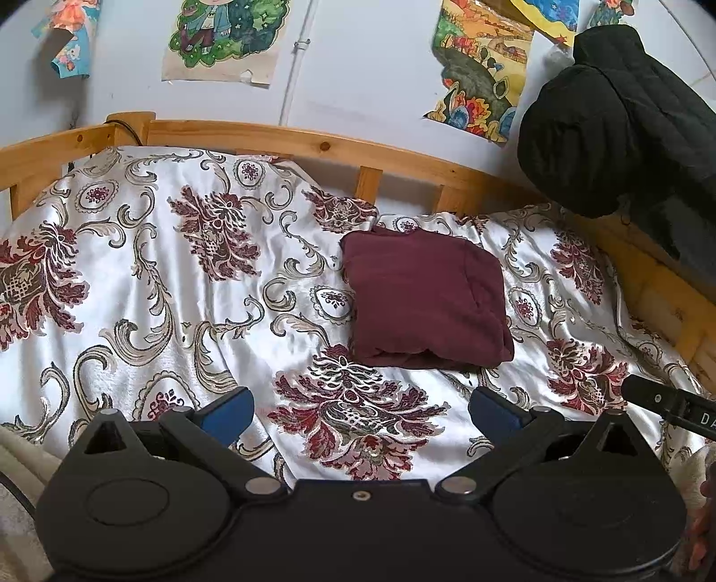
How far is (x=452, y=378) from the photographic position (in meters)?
0.38

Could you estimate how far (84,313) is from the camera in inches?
9.01

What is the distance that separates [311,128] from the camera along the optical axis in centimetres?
65.2

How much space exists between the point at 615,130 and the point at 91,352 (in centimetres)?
76.8

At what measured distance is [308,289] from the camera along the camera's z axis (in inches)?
17.56

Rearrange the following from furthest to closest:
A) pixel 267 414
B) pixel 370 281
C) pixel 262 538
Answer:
pixel 370 281 → pixel 267 414 → pixel 262 538

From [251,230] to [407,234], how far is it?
0.26m

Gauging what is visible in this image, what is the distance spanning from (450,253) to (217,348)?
37.0 cm

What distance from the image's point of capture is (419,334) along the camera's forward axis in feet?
1.20

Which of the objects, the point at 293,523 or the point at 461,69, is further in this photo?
the point at 461,69

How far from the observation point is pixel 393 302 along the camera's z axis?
0.39 metres

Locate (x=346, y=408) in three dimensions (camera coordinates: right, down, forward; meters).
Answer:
(-0.015, 0.095, 0.309)

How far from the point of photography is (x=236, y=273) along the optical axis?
422mm

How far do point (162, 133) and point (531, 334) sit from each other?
79.1cm

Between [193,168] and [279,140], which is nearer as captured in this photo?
[193,168]

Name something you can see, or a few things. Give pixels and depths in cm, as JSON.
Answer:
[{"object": "floral bedspread", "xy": [188, 286], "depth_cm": 33.7}]

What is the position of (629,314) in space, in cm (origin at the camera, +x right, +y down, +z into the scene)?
(57.1, 1.2, 54.9)

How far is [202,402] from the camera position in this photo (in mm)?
256
